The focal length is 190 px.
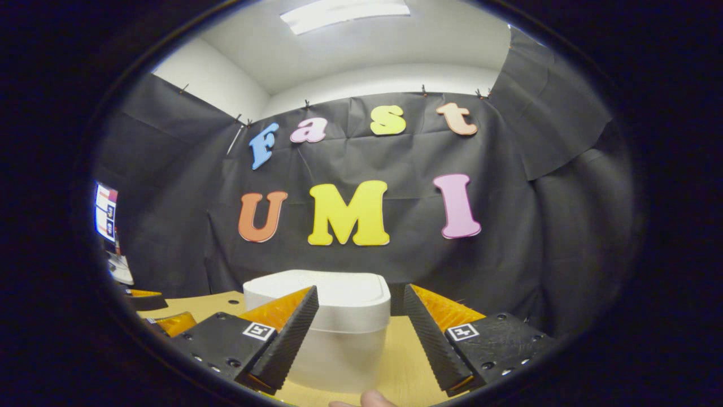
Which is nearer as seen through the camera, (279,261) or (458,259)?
(458,259)

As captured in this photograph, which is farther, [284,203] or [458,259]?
[284,203]

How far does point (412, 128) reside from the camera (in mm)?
824

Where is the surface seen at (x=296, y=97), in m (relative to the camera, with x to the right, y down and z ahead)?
(-0.712, -1.336, 1.439)

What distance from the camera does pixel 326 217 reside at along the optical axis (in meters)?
0.775

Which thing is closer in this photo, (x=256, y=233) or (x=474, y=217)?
(x=474, y=217)

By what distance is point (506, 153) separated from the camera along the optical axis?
63.2 cm

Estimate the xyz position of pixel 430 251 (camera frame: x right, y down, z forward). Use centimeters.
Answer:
(25.4, 18.0, 64.9)

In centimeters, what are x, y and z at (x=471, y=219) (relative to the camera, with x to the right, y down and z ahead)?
(42.6, 4.0, 62.4)

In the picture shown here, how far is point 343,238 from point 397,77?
1487 millimetres

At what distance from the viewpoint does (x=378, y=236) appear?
0.718 meters

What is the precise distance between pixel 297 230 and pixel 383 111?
0.859 metres

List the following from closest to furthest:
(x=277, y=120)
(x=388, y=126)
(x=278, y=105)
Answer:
1. (x=388, y=126)
2. (x=277, y=120)
3. (x=278, y=105)

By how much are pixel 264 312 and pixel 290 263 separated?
0.740m

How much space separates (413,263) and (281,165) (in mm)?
867

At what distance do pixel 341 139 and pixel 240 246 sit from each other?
85.5 cm

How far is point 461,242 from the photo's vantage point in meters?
0.625

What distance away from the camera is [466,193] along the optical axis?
0.657 meters

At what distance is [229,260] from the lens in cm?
78.7

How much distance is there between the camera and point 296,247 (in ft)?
2.508

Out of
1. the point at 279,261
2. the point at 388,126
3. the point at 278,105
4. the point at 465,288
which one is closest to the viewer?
the point at 465,288

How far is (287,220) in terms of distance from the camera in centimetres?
80.7

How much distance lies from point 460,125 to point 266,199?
1.102 meters
